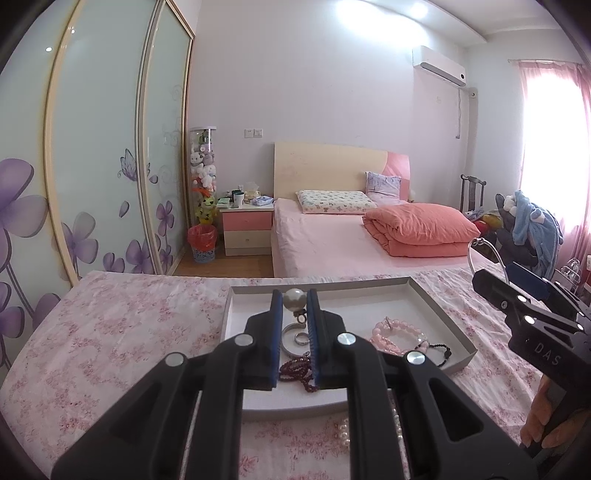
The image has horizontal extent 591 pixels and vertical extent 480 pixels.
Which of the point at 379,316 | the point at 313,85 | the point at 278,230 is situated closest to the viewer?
the point at 379,316

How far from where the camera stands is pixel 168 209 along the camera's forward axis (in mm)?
1649

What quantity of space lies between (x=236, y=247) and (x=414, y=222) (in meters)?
1.478

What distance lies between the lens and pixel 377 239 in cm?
141.2

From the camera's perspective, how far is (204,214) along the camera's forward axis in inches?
77.88

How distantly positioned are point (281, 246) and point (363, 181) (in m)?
1.307

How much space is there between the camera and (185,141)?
73.08 inches

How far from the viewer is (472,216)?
1.902m

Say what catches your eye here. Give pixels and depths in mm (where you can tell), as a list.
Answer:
- pearl ring (294,299)
- pink floral cloth (122,332): 252 mm
- nightstand (246,229): 1949 mm
- dark red bead bracelet (296,371)
- folded coral quilt (417,229): 1134 mm
- silver cuff (287,336)

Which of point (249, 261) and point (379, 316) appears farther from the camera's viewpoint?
point (249, 261)

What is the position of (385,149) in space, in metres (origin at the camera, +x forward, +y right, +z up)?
(2.187, 0.979, 0.991)

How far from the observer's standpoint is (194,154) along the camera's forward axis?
177.1 cm

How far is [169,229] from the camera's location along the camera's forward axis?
1.670 metres

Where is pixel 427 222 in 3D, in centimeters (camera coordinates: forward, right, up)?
(116.2, 77.7, 11.1)

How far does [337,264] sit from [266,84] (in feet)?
5.990

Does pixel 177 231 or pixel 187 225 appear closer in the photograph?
pixel 177 231

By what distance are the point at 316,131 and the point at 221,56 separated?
1.272 m

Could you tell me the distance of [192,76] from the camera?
1.629m
